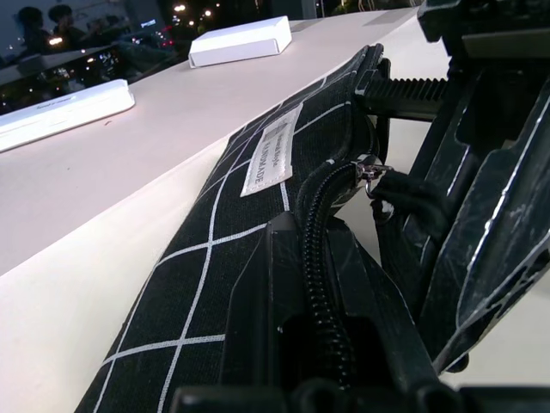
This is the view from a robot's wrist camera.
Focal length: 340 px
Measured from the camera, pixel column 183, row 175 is 27 centimeters away.
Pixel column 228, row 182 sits 17 centimeters from the camera.
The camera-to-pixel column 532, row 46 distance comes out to 9 centimeters.
